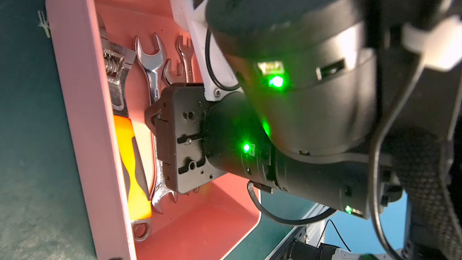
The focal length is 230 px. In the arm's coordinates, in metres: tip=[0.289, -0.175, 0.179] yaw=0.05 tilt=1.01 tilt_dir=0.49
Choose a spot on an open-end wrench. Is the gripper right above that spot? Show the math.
Open-end wrench: pixel (151, 62)
Going straight down, the gripper lands at: (103, 184)
Gap right in the image ≈ 0.065 m
Gap up in the image ≈ 0.088 m
Image right, in the arm's axes = (cos(yaw), sin(yaw)) = (cos(0.05), sin(0.05)) = (0.999, 0.050)
Image up, in the arm's axes = (-sin(yaw), cos(yaw)) = (-0.050, 0.999)
Move = gap right * image right + gap up * image up = 0.065 * (0.999, 0.050) + 0.088 * (-0.050, 0.999) = (0.061, 0.091) m
Target = tip + move = (0.289, -0.175) + (0.061, 0.091) = (0.350, -0.084) m
Distance to move = sqrt(0.061^2 + 0.091^2) = 0.110 m
Lined up (within 0.02 m)? 0.110 >= 0.02, so no
